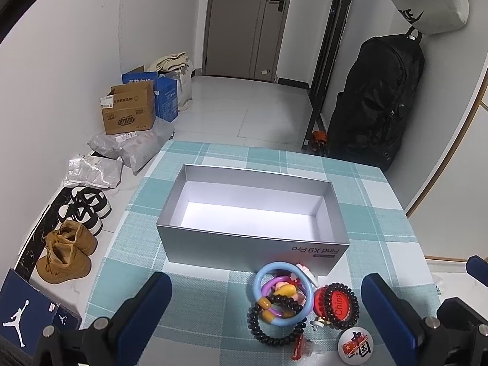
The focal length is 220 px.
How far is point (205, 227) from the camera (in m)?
0.27
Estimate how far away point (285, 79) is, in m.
2.17
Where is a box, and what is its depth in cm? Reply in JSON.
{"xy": [236, 219], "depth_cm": 28.0}
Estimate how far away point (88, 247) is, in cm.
59.3
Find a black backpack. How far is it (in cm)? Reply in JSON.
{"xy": [370, 115], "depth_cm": 47.5}
